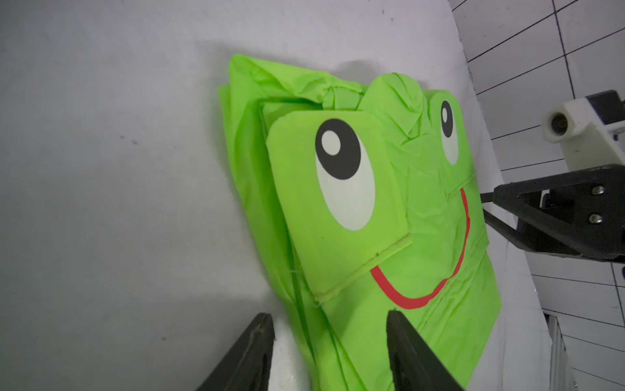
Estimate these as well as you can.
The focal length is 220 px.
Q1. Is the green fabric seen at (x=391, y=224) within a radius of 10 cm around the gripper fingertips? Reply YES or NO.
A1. YES

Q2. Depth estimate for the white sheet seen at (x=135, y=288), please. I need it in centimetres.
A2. I'd estimate 7.4 cm.

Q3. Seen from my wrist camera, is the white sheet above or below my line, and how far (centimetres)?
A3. That's 2.9 cm up, gripper frame.

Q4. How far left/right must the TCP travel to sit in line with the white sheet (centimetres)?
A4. For the white sheet: 6.2 cm to the left.

